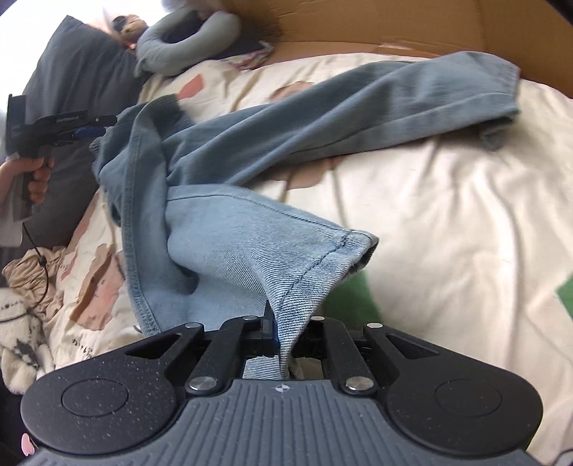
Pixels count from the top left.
> The spot at pixel (433, 182) closer than the spot at pixel (441, 289)?
no
> The spot at pixel (104, 312) closer than the spot at pixel (247, 74)?
yes
> The spot at pixel (402, 265) closer than the spot at pixel (300, 307)?
no
> Please estimate how far the spot at pixel (104, 312) lies from the spot at pixel (300, 307).
The distance is about 0.412 m.
> Can you measure the spot at pixel (247, 74) to the spot at pixel (441, 289)?
0.545 m or so.
> From where this photo was taken, how far away is the spot at pixel (86, 275)?
The depth is 0.448 m.
> Compute the norm of the vector from the spot at pixel (86, 275) to the spot at pixel (402, 265).
Best guess: 0.576 m.
